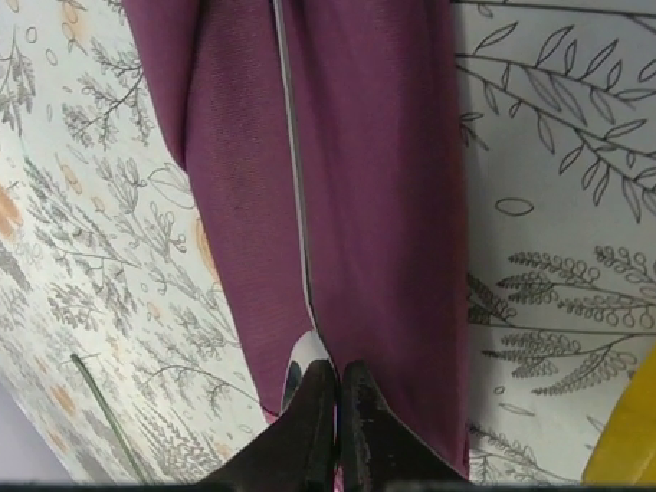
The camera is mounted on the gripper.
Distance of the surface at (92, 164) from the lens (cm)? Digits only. 24.9
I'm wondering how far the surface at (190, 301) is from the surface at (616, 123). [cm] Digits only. 19.2
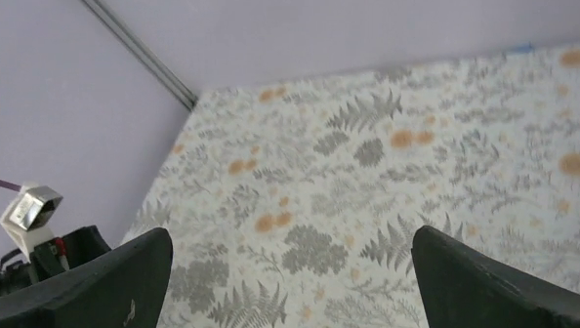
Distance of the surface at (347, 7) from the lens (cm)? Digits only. 77.2
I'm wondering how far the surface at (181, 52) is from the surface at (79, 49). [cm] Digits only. 22.2
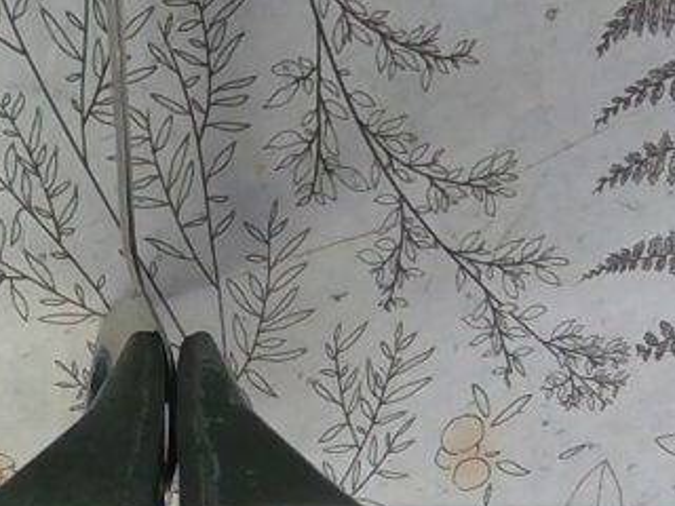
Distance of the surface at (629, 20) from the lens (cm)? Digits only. 16.3
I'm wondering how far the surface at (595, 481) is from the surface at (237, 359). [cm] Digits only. 8.6
